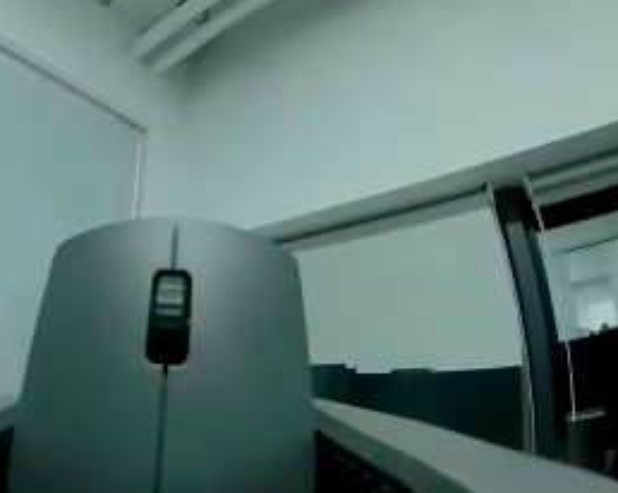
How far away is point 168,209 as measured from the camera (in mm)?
1651

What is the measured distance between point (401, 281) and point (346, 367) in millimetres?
453

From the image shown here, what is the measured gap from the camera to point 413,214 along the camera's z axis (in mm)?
1385

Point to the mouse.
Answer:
(161, 443)

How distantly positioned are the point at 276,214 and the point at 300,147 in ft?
0.980

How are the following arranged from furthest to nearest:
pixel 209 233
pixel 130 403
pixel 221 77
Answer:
pixel 221 77
pixel 209 233
pixel 130 403

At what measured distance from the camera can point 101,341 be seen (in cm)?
7.5

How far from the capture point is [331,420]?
0.097 metres

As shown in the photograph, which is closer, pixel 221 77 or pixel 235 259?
pixel 235 259

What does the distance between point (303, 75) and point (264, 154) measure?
0.415 m

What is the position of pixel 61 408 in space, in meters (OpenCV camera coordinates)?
(-0.055, 0.040, 0.067)

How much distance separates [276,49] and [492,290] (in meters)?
1.435

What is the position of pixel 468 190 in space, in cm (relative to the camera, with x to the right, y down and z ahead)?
(56.3, -18.8, 131.5)

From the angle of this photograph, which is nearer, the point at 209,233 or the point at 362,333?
the point at 209,233

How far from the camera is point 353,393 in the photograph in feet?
2.970

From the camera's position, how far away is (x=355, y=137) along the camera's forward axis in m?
1.399

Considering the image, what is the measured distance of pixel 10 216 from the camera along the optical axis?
0.925m

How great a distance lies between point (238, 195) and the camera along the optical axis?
1.576 meters
